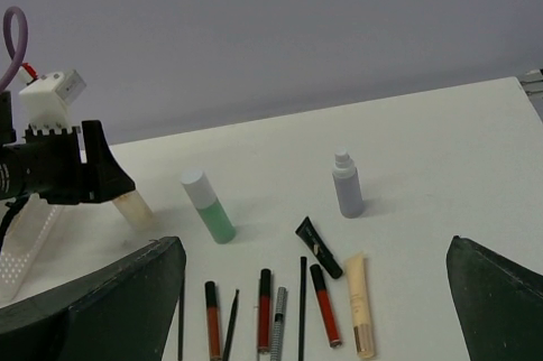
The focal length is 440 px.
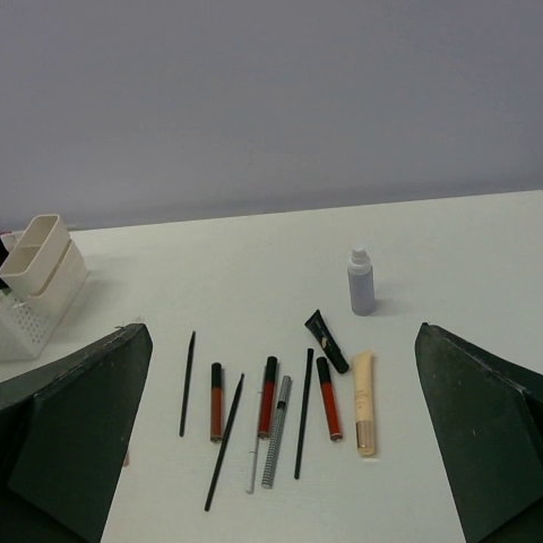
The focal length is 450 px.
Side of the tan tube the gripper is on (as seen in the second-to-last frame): left
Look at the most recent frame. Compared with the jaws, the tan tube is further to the right in the image.
